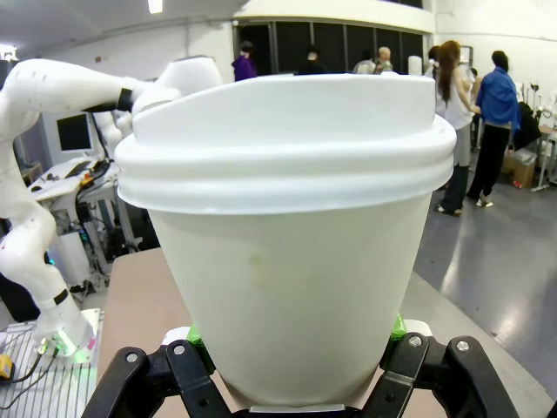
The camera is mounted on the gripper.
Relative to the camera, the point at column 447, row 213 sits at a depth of 2.93 m.
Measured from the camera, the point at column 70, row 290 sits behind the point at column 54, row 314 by 1.42 m.
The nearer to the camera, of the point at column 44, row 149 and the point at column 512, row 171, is the point at column 512, row 171.
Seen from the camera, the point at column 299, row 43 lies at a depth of 5.63 m.
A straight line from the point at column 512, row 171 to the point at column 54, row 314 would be 4.91 m long.
